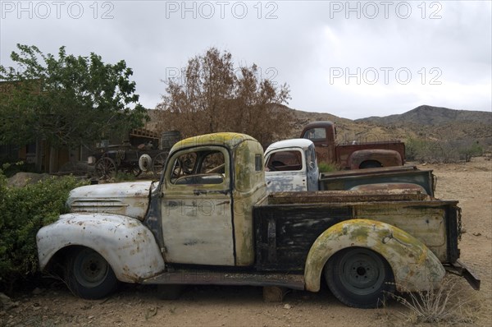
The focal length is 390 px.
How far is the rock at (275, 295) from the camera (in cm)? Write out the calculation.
Edges: (262, 291), (287, 291)
Actual span ≈ 24.7 cm
Span in pixels = 287 - 262 = 25 px
Distance = focal length × actual span / span in pixels = 390 × 24.7 / 25 = 385.3 cm
